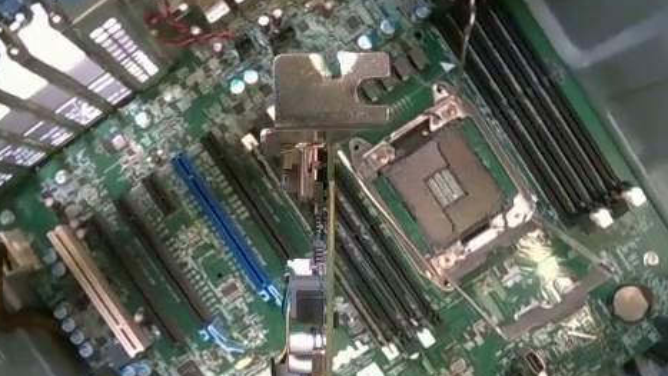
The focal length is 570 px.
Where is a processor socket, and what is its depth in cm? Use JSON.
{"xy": [447, 183], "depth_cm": 31.5}
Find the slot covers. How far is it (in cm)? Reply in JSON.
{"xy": [107, 50], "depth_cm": 25.0}
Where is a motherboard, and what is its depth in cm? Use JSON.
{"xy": [472, 343], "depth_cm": 32.2}
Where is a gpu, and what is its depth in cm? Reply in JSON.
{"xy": [312, 329], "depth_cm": 14.4}
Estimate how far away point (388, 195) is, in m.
0.32
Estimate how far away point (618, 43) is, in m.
0.27
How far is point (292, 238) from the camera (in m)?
0.32
